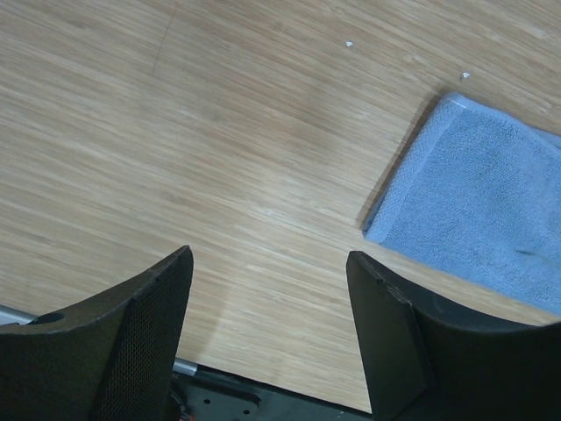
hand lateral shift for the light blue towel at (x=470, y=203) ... 5.9 inches right
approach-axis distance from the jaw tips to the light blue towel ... 3.5 inches
